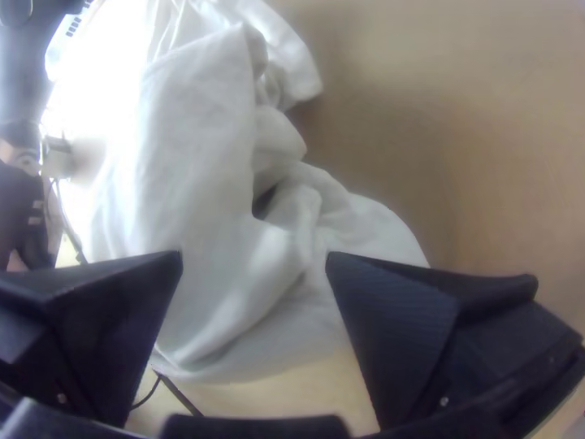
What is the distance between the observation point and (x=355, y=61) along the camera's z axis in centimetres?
23.0

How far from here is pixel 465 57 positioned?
7.63 inches

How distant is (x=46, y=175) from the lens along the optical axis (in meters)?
0.352

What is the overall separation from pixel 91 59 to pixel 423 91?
0.589 metres

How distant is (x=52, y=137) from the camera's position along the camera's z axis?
35.7 cm

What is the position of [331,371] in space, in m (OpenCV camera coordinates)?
(0.042, 0.150, 0.244)

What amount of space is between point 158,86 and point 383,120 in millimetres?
187

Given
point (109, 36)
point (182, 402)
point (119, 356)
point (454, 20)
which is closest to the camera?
point (119, 356)

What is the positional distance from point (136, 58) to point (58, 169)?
0.251 metres

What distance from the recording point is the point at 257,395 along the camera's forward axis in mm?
269

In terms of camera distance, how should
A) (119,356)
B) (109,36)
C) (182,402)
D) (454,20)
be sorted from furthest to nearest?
(109,36) > (182,402) > (454,20) > (119,356)

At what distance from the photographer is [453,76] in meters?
0.200

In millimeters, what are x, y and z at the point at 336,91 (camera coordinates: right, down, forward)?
(44, -117, 237)

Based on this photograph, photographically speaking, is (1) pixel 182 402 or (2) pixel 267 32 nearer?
(2) pixel 267 32

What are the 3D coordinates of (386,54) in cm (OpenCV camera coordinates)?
(9.4, -15.0, 22.0)

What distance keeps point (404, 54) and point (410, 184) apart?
0.123 metres

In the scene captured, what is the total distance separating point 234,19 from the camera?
196mm

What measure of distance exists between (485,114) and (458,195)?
0.260ft

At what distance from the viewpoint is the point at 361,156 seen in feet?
0.765

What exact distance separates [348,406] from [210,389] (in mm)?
165

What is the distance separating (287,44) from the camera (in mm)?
220

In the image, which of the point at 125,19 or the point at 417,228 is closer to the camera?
the point at 417,228
